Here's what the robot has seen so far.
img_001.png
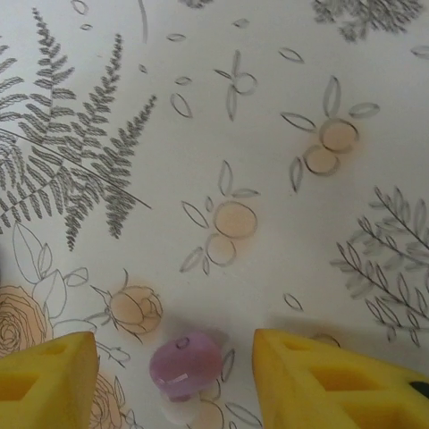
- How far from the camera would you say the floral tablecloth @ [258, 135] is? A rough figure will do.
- 4 in
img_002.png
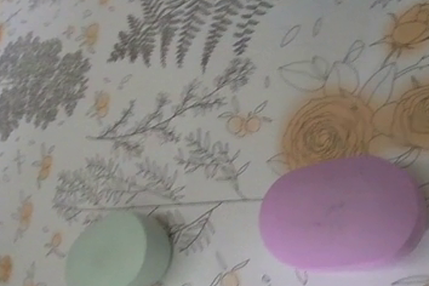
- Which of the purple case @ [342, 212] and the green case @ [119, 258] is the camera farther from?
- the green case
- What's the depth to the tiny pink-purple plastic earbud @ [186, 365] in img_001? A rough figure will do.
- 4 in
